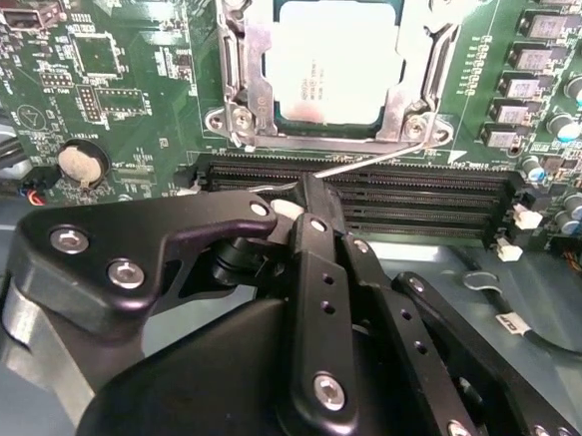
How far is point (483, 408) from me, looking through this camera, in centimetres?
9.1cm

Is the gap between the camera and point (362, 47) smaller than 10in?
yep

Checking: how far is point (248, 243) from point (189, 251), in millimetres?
18mm

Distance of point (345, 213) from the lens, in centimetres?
19.4cm

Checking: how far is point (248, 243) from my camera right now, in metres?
0.106m

